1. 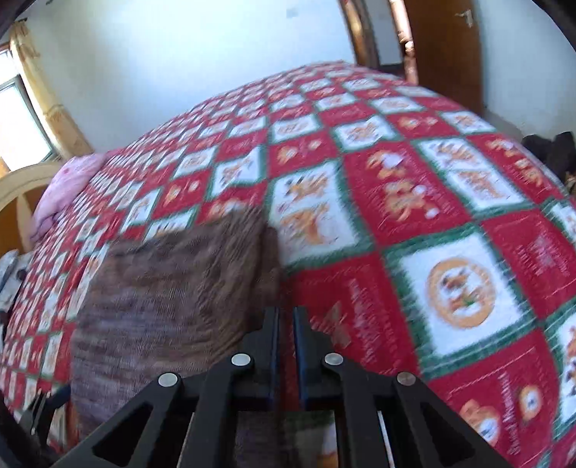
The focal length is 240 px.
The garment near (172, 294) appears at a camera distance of 16.5 centimetres.
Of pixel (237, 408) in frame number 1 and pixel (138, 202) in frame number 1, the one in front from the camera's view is pixel (237, 408) in frame number 1.
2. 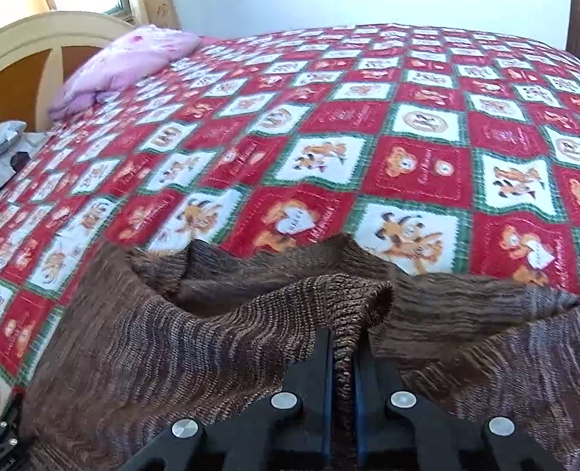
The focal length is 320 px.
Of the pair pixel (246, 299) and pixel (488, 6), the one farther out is pixel (488, 6).
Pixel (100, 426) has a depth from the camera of 14.1 centimetres.
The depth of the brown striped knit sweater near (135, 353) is 16.5 centimetres.
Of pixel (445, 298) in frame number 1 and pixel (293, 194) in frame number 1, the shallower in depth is pixel (445, 298) in frame number 1.
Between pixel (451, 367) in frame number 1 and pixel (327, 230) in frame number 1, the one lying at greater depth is pixel (327, 230) in frame number 1.
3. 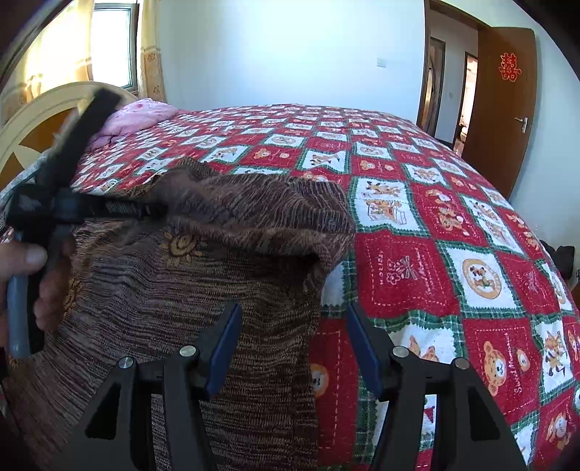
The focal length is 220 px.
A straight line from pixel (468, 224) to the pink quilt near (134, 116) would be 151.5 centimetres long.
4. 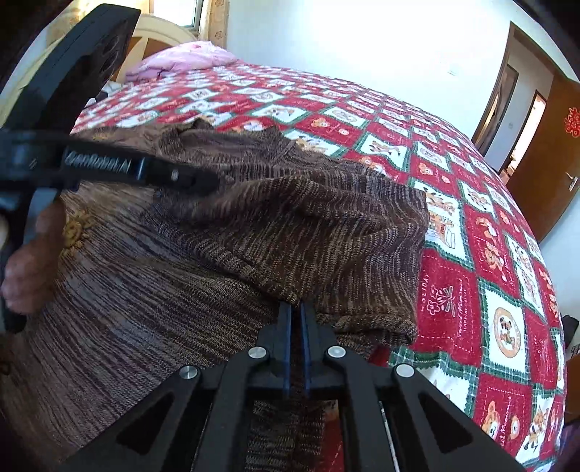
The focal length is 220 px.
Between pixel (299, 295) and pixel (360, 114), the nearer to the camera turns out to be pixel (299, 295).
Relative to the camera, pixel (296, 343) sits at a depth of 10.5 centimetres.
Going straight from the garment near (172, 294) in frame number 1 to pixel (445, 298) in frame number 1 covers 19.6 centimetres.
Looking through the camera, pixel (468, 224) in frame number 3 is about 22.0 centimetres away.
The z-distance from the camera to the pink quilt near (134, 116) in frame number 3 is 87.3 centimetres.
